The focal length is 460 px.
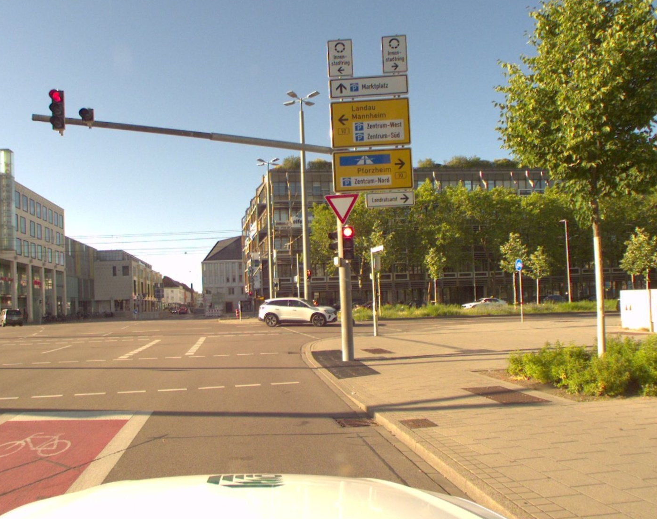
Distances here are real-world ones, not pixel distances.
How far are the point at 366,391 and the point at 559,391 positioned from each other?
106 inches

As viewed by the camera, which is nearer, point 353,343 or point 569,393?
point 569,393

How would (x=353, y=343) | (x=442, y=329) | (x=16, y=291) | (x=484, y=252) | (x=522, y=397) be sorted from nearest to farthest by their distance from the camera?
1. (x=522, y=397)
2. (x=353, y=343)
3. (x=442, y=329)
4. (x=16, y=291)
5. (x=484, y=252)

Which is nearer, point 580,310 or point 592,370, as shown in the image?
point 592,370

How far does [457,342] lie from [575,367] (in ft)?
25.3

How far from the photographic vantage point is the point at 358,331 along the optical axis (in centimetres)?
2226

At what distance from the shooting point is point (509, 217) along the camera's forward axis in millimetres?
68752

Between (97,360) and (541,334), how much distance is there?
14.5 metres

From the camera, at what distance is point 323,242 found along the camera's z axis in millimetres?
58580

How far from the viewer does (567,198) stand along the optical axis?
8717mm

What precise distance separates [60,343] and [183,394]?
1335 centimetres

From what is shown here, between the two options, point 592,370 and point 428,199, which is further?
point 428,199

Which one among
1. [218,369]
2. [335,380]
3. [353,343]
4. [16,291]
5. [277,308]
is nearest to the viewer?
[335,380]

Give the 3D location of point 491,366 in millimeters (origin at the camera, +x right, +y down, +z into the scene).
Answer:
(3072, 2116, 9686)

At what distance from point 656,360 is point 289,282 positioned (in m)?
59.6

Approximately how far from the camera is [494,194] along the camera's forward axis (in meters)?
65.5

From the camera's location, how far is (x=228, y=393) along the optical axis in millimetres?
7452

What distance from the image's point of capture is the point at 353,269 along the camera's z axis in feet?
210

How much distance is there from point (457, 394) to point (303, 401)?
88.8 inches

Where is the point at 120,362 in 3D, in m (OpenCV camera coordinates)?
(-5.36, 2.61, 10.82)

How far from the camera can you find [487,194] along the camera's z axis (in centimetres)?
6528

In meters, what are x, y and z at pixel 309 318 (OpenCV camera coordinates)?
(-1.22, 3.29, 25.54)

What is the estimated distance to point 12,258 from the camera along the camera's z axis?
58.9 m
